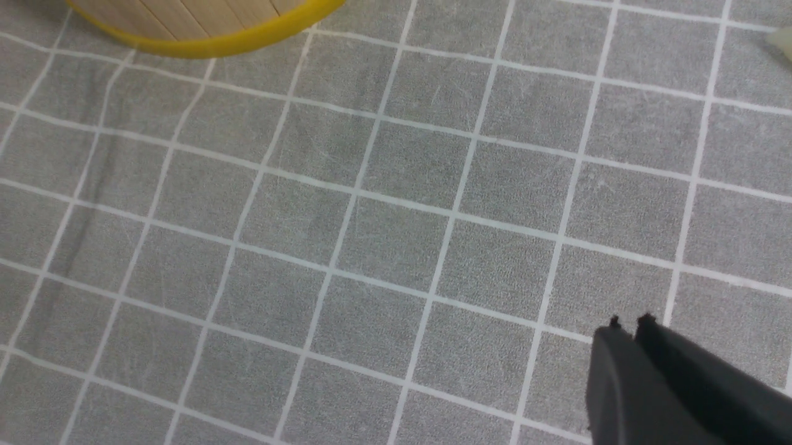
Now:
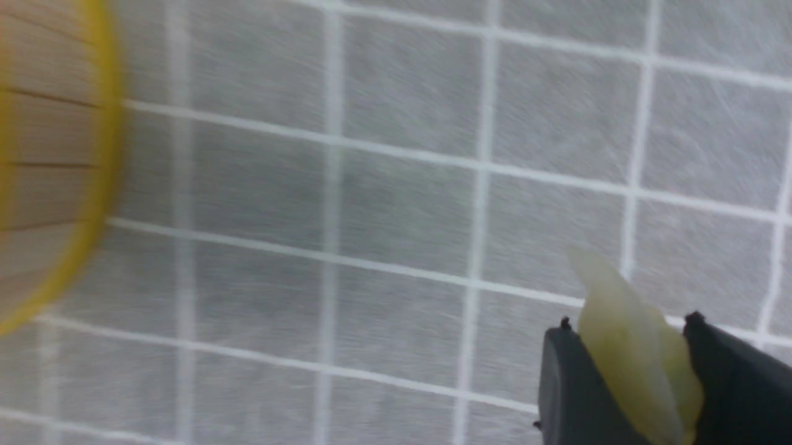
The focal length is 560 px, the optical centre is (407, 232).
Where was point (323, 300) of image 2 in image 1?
[500, 27]
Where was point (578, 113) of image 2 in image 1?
out of view
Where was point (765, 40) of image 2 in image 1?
out of view
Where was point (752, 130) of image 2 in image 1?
out of view
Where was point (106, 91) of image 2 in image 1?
out of view
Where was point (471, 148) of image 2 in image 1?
out of view
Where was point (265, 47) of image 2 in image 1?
out of view
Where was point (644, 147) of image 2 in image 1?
out of view
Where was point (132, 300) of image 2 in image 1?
[367, 29]
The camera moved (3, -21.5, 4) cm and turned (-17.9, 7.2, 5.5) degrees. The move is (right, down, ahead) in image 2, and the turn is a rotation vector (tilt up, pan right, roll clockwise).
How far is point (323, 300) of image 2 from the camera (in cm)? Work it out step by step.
In image 1: (500, 27)
Lens distortion: small
Without the rotation = (500, 27) rotated by (17.9, -7.2, -5.5) degrees = (406, -208)
Disparity in y = -208 - 300 = -508 px
Pixels from centre = -208 - 232 = -440 px
Depth = (focal length * move down - pixels from centre * move ahead) / disparity = (560 * (-21.5) - (-440) * 4) / (-508) = (-12040 - (-1760)) / (-508) = -10280 / (-508) = 20.2 cm
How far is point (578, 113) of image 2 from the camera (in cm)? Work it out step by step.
In image 1: out of view, so can't triangulate
Estimated depth: about 18.9 cm
